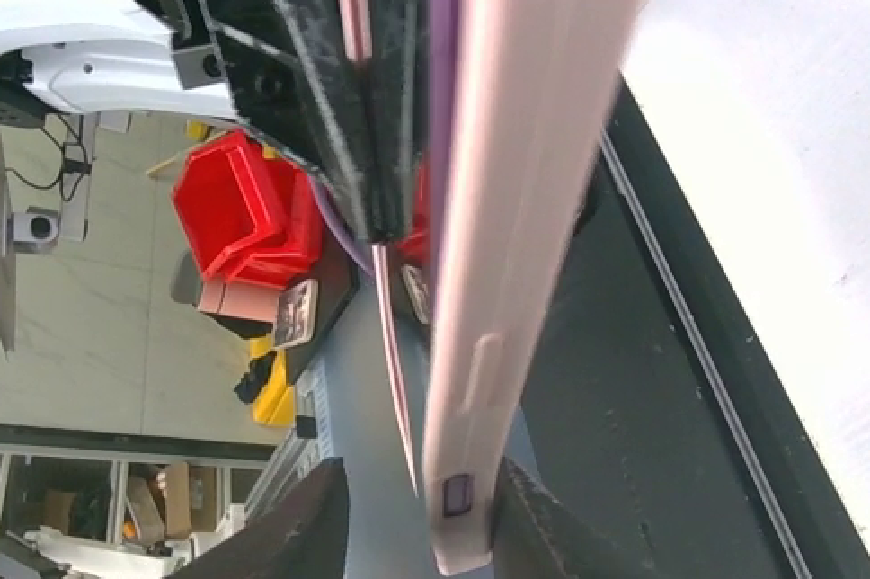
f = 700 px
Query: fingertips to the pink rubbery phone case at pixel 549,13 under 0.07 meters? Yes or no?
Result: no
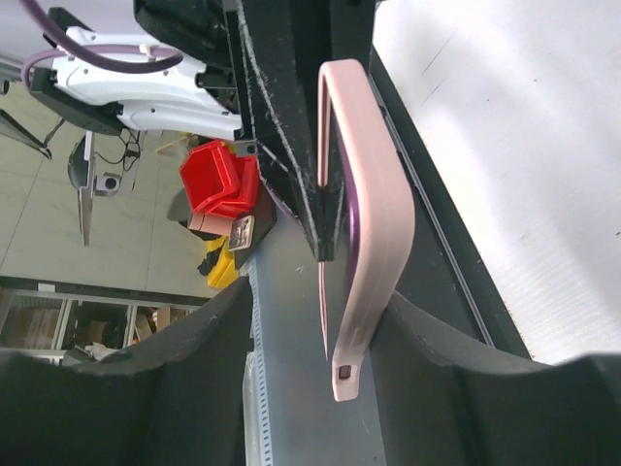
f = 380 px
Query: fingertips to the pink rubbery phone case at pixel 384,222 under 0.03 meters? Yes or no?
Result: no
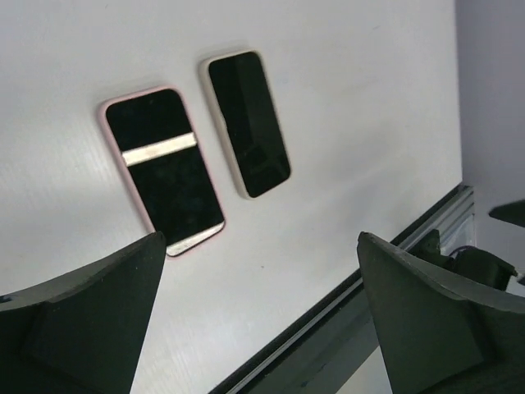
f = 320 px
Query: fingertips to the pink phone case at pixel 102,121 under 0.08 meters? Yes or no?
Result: no
